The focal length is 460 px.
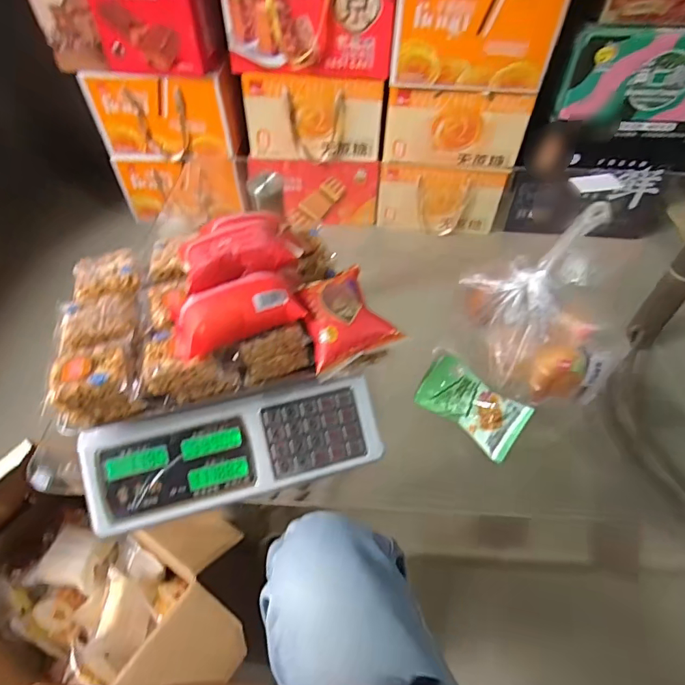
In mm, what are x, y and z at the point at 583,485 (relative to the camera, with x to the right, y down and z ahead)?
(603, 357, 1146)

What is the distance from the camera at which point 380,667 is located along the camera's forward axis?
1.153 ft

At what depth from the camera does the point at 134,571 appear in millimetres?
824

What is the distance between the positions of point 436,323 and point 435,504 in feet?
2.955

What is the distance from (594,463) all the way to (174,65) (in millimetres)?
1527

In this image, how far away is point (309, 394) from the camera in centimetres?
54.3

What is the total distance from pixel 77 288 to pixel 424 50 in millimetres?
1086

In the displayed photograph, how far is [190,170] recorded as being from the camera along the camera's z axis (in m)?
1.508

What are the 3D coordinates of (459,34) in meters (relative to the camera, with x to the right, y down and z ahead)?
(0.294, -0.775, 1.154)

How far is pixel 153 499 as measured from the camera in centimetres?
51.2

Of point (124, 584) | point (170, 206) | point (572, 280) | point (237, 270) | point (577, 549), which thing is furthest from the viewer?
point (572, 280)

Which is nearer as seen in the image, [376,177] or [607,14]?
[607,14]

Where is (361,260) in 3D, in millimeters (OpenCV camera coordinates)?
(69, -305, 1711)

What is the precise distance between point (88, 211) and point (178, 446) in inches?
60.82

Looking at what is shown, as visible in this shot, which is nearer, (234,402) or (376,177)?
(234,402)

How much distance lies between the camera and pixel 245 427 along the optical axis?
52.9 centimetres

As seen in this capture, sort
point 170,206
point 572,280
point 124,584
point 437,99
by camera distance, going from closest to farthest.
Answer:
1. point 124,584
2. point 437,99
3. point 170,206
4. point 572,280

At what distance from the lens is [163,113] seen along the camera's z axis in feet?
4.497

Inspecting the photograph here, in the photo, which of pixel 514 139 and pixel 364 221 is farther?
pixel 364 221

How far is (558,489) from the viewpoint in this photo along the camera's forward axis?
3.882 ft

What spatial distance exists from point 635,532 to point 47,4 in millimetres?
1967

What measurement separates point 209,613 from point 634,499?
0.962 metres

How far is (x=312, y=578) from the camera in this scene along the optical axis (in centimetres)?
38.4
